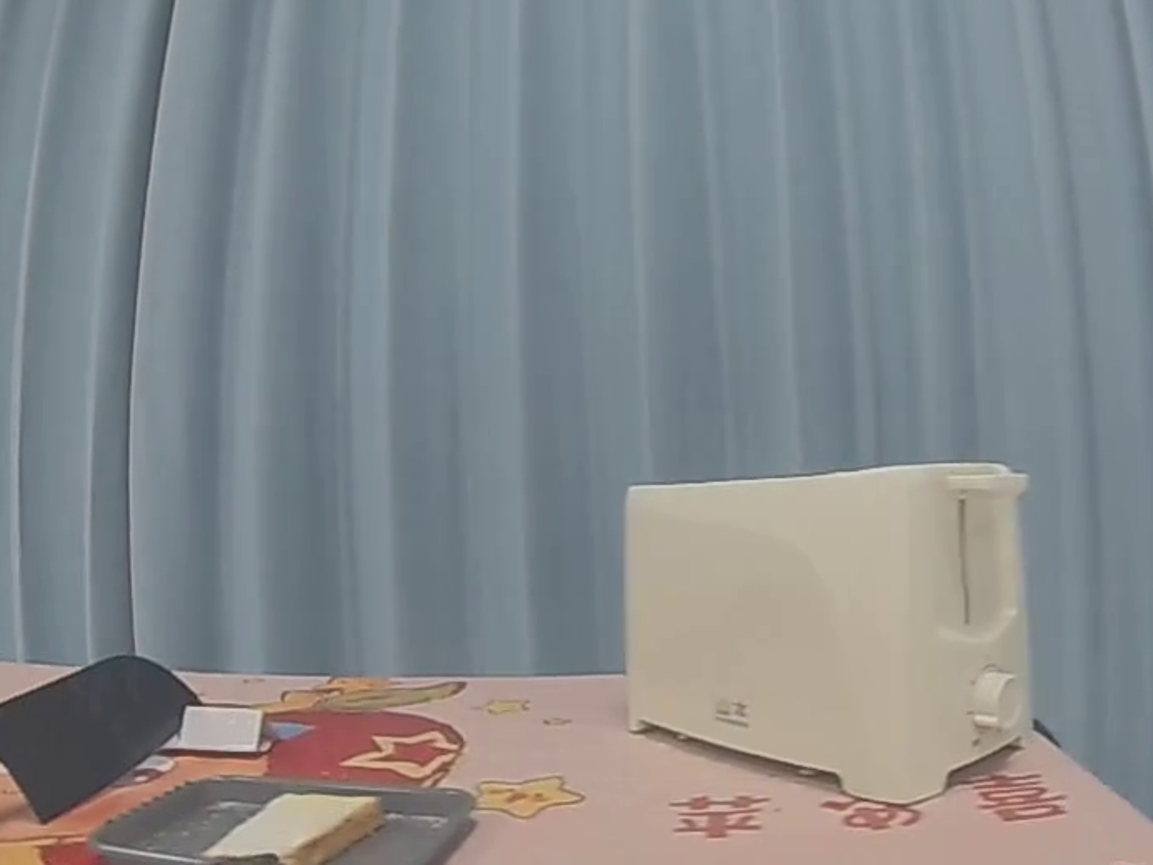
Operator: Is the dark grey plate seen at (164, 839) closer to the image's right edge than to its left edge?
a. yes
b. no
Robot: b
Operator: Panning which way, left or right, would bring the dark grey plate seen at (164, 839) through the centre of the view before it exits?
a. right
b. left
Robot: b
